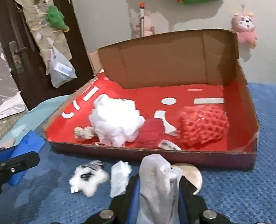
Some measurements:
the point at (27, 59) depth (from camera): 43.7 inches
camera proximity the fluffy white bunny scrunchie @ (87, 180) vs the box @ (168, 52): the fluffy white bunny scrunchie
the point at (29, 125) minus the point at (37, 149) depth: 14.0 inches
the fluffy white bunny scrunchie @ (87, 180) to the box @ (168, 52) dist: 12.9 inches
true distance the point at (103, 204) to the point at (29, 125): 19.2 inches
